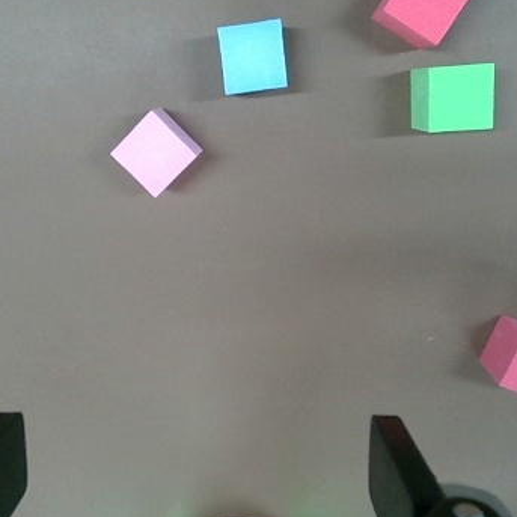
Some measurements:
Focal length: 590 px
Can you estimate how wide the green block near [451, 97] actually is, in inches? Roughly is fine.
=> about 3 in
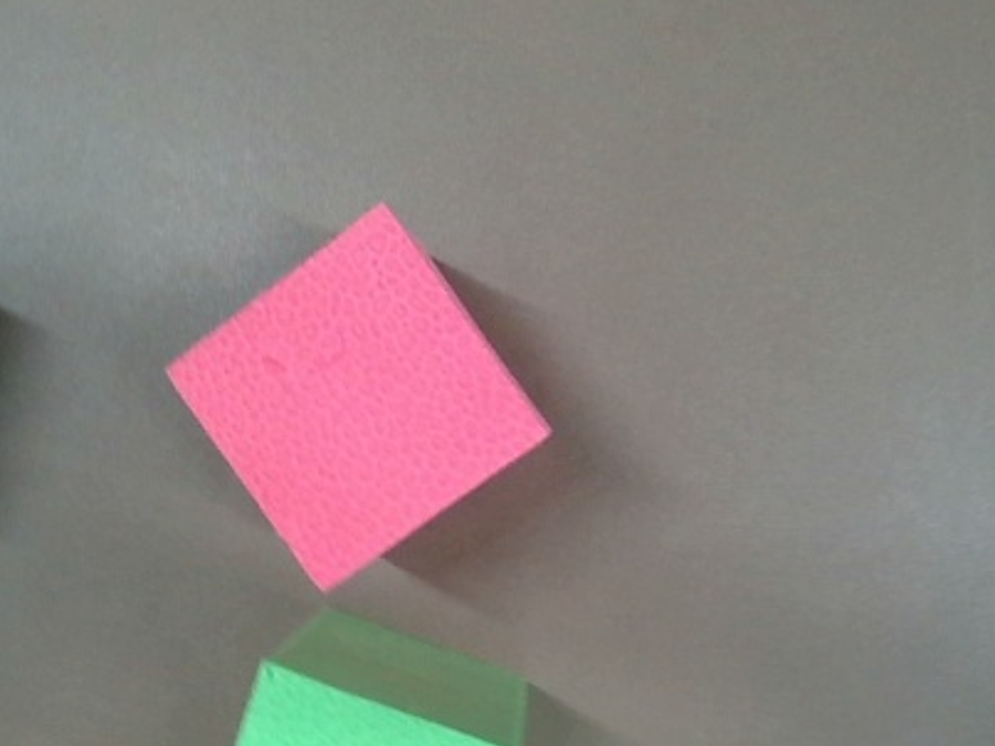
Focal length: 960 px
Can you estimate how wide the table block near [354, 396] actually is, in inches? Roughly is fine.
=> about 2 in
